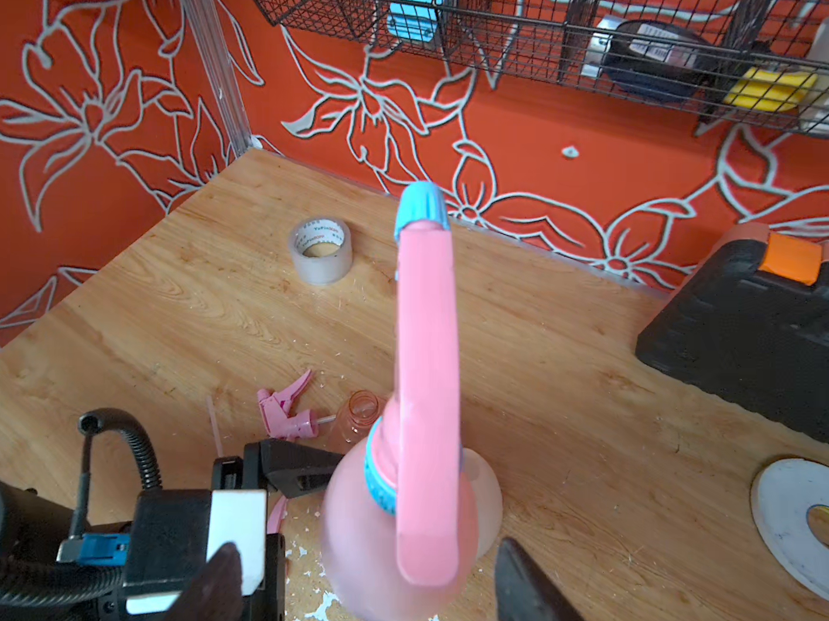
Prompt: Can you tell which is nearer the fingertips, the all-pink nozzle at pixel (286, 409) or the pink-and-blue spray nozzle at pixel (426, 373)?
Response: The pink-and-blue spray nozzle — that one's closer.

